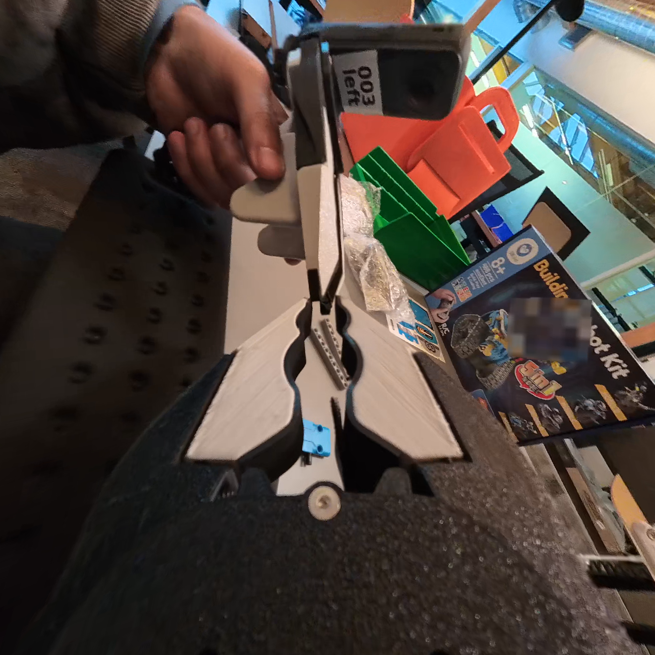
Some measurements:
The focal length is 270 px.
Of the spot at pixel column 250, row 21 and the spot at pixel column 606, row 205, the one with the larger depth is the spot at pixel column 606, row 205.
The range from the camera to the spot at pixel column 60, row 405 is 122 mm.
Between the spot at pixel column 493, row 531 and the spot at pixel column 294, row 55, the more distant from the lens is the spot at pixel column 294, row 55.
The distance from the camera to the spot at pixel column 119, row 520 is 53 mm.
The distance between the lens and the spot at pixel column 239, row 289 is 255 mm.
